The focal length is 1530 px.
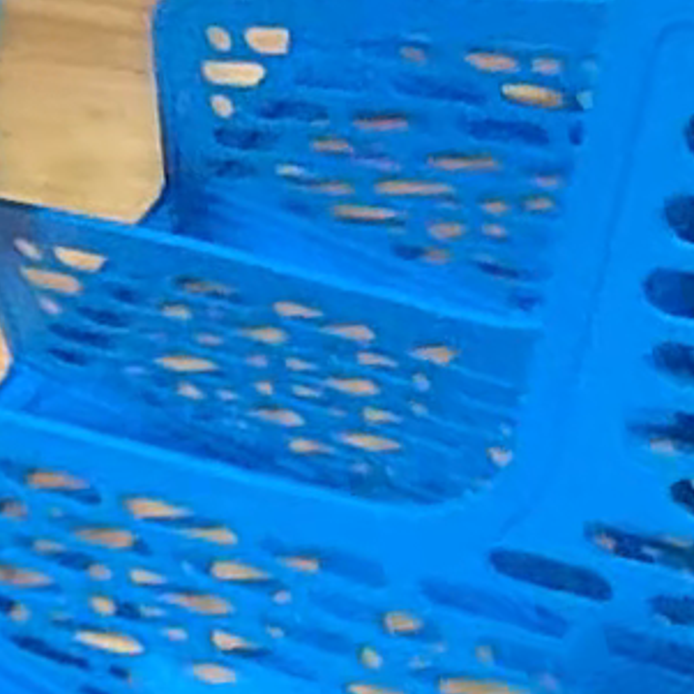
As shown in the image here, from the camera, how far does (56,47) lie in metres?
0.531

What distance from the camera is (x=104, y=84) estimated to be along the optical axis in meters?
0.525

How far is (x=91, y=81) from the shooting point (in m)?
0.525

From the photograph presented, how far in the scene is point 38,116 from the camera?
0.516 metres

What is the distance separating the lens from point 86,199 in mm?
502

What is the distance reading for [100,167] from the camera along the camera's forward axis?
0.508 meters

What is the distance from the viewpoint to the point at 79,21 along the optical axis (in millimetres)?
539

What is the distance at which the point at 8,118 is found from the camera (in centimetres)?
51.3
